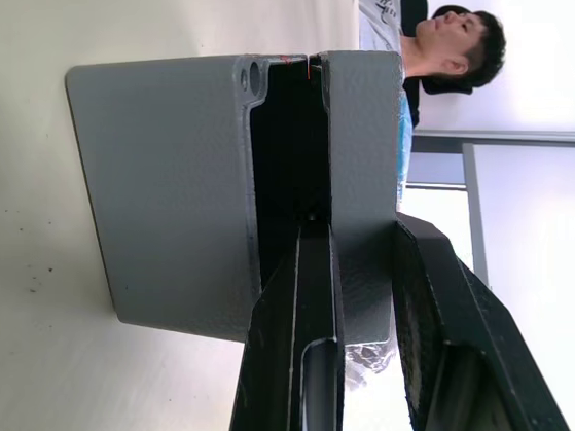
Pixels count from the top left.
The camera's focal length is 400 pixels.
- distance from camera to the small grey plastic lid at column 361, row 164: 3 in
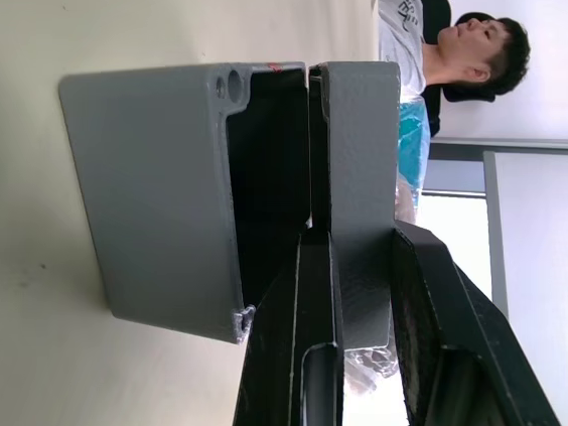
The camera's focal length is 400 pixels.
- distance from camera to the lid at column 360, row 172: 3 in
